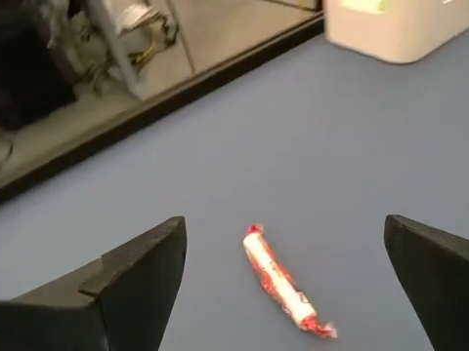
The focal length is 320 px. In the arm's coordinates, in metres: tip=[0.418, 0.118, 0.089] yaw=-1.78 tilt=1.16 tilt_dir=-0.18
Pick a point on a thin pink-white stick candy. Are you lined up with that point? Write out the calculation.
Thin pink-white stick candy: pixel (278, 290)
Going straight down, the gripper lands at: (285, 331)
Gap right in the picture: about -0.002 m
Gap up in the picture: about 0.020 m
Picture right, in the arm's axes = (cos(yaw), sin(yaw)) = (cos(-1.78), sin(-1.78)) = (-0.208, -0.978)
Picture up, in the arm's axes = (-sin(yaw), cos(yaw)) = (0.978, -0.208)
Move = gap right * picture right + gap up * picture up = -0.002 * (-0.208, -0.978) + 0.020 * (0.978, -0.208) = (0.020, -0.002) m
Goal = tip + move = (0.418, 0.118) + (0.020, -0.002) = (0.438, 0.116) m
Length of the move = sqrt(0.020^2 + (-0.002)^2) = 0.02010 m
Lined up (within 0.02 m)? 0.02010 >= 0.02, so no
